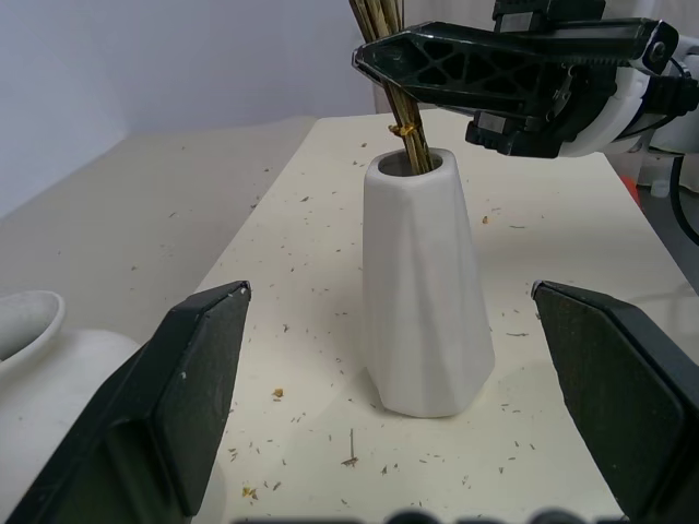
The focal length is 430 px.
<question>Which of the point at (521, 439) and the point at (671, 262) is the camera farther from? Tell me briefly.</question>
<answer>the point at (671, 262)</answer>
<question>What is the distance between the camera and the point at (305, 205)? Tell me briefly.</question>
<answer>Somewhere near 49.6 centimeters.</answer>
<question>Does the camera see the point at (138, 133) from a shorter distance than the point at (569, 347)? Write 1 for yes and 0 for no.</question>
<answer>0</answer>
